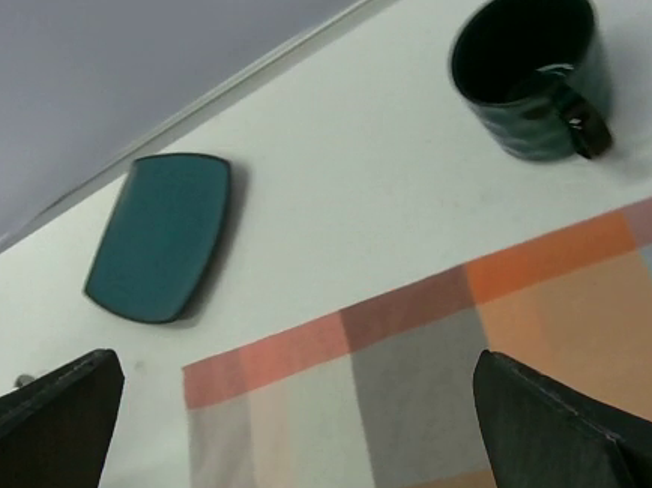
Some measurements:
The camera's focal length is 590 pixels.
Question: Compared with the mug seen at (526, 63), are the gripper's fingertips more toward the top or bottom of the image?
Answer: The gripper's fingertips are closer to the bottom edge than the mug seen at (526, 63).

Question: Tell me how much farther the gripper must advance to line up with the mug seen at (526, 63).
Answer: The mug seen at (526, 63): 30.9 centimetres.

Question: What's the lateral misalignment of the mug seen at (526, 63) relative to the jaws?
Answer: Roughly 16.4 centimetres to the right for the mug seen at (526, 63).

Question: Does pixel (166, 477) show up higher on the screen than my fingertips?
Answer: No.

